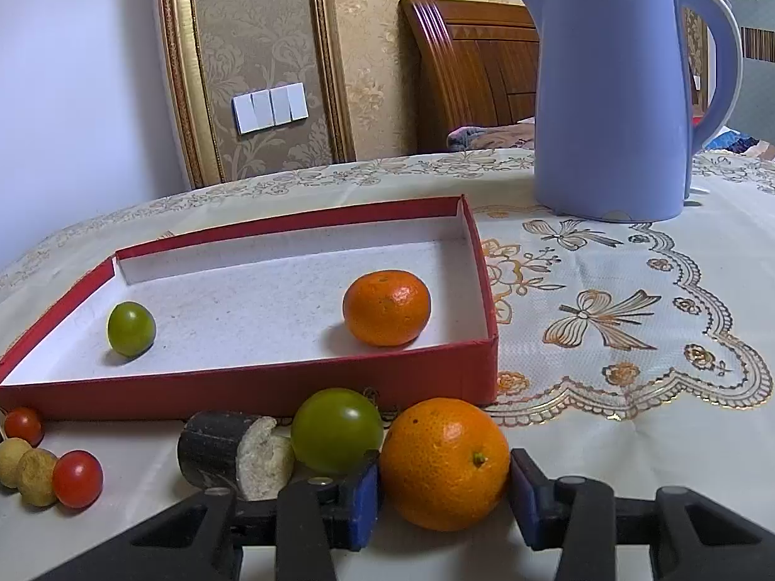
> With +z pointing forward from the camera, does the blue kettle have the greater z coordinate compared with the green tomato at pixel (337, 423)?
yes
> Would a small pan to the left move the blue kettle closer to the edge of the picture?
yes
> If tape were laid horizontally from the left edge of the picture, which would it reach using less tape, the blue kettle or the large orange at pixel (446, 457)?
the large orange
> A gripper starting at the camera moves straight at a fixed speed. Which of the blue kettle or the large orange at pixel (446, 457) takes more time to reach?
the blue kettle
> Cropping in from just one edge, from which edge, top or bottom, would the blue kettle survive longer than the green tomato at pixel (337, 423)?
bottom
